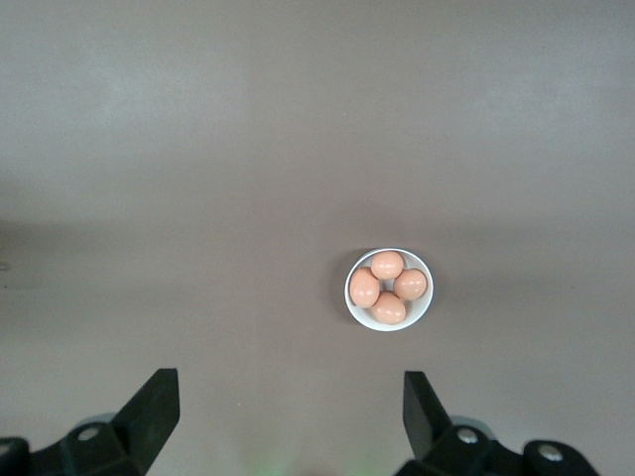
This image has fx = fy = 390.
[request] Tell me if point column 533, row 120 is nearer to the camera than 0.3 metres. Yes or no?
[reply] No.
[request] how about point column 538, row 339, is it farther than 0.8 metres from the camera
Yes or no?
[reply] No.
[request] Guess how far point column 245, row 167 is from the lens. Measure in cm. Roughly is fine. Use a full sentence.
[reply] Point column 245, row 167 lies at roughly 52 centimetres from the camera.
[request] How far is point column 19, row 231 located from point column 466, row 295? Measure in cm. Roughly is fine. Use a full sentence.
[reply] The segment joining point column 19, row 231 and point column 466, row 295 has a length of 65 centimetres.
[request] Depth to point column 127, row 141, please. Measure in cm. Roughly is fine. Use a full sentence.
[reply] The depth of point column 127, row 141 is 51 centimetres.
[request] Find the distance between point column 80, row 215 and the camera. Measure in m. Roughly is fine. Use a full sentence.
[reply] The depth of point column 80, row 215 is 0.54 metres.
